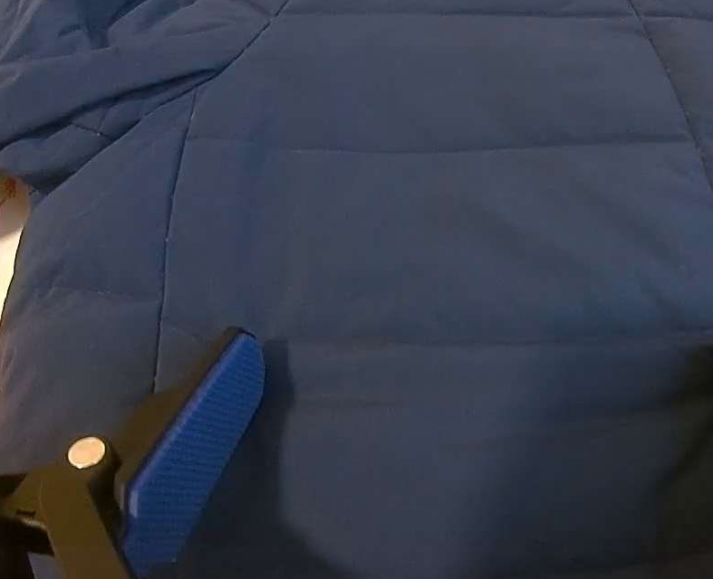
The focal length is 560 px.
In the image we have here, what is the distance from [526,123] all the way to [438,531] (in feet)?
0.31

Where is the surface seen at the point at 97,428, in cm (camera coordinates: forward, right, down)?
(11.4, -5.9, 3.3)

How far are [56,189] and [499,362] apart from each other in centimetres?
12.6

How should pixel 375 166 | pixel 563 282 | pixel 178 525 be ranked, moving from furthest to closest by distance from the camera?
1. pixel 375 166
2. pixel 563 282
3. pixel 178 525

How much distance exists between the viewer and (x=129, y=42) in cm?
15.7

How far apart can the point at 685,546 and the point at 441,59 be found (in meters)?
0.13

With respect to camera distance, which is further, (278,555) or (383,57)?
(383,57)

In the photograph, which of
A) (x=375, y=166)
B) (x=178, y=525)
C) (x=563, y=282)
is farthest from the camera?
(x=375, y=166)

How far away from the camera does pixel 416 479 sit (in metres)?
0.10

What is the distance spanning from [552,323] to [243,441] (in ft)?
0.22

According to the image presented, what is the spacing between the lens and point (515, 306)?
105 millimetres

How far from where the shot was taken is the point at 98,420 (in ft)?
0.38

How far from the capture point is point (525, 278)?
10.8 cm

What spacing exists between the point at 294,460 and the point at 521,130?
90mm

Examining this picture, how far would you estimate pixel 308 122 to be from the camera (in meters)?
0.14

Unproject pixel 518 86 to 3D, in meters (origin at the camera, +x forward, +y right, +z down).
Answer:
(0.132, 0.041, -0.052)

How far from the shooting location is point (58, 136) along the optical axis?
0.14 m

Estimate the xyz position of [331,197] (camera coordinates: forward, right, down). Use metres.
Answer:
(0.126, -0.006, -0.021)

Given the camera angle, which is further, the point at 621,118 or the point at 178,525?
the point at 621,118

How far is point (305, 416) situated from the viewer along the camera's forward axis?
0.11m

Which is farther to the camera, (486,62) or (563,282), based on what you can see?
(486,62)

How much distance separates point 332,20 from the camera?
0.16 metres
